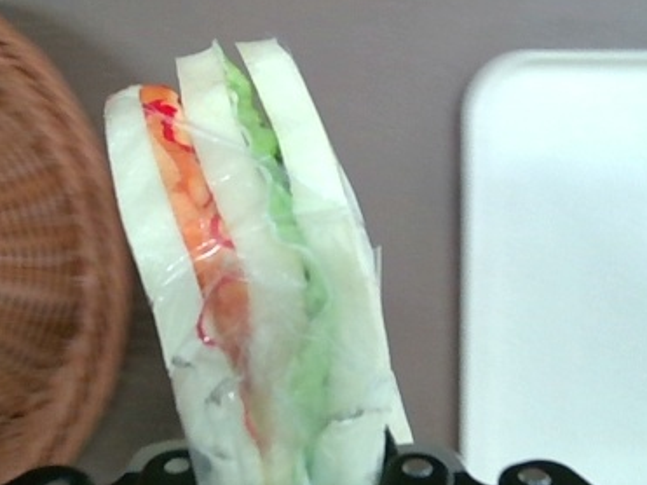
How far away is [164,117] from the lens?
0.438ft

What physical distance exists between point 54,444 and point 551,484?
277mm

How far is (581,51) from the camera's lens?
33.8 cm

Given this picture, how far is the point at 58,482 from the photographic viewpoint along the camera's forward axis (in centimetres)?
11.6

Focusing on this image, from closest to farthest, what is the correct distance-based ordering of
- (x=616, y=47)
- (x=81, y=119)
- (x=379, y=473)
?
1. (x=379, y=473)
2. (x=81, y=119)
3. (x=616, y=47)

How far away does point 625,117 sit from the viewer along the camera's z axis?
341 millimetres

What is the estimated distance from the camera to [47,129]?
0.989 feet

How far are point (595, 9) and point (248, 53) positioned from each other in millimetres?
264

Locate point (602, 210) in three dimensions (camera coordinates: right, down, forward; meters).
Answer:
(0.146, -0.017, 0.347)

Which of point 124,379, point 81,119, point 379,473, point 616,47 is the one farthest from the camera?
point 124,379

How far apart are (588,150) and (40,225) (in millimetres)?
286

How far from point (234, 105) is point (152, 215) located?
0.091 feet

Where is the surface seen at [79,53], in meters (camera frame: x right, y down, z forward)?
(-0.130, -0.101, 0.358)

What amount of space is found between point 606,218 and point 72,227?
27.7 cm

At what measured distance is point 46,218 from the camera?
1.161 ft

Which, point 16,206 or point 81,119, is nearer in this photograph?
point 81,119

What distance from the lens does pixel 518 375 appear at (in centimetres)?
35.9

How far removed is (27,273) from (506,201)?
9.91 inches

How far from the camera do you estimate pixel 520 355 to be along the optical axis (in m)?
0.36

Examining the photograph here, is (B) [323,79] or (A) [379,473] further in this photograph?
(B) [323,79]

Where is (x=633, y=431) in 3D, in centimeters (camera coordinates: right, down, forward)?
(16.5, 10.0, 35.9)

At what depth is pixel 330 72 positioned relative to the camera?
13.82 inches

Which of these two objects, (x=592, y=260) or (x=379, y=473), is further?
(x=592, y=260)
